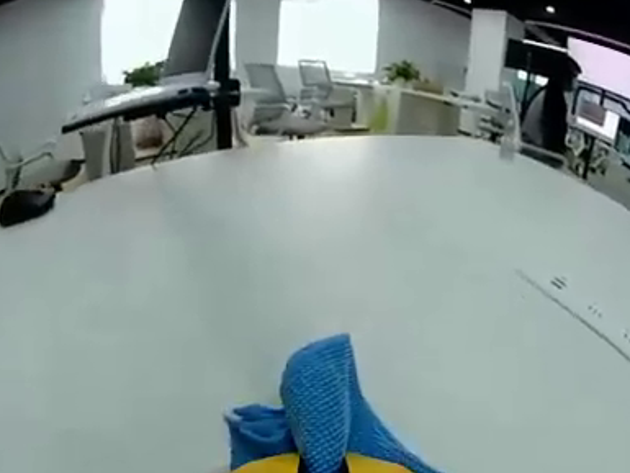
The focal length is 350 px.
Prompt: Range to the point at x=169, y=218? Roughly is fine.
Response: around 13 inches

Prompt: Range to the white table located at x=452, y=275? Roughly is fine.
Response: around 10 inches

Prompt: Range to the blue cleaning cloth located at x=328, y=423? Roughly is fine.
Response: around 4 inches

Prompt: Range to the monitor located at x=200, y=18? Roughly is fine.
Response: around 22 inches

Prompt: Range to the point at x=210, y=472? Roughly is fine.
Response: around 4 inches

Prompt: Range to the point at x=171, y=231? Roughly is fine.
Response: around 12 inches

